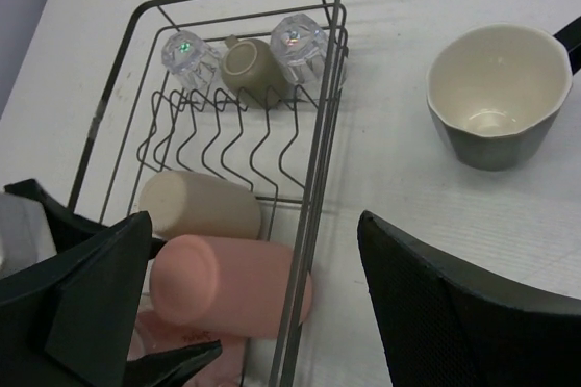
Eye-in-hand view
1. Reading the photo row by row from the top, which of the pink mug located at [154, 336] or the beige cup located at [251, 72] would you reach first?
the beige cup
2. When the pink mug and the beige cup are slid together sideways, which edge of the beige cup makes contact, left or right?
left
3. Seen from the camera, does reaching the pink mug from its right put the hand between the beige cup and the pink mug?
yes
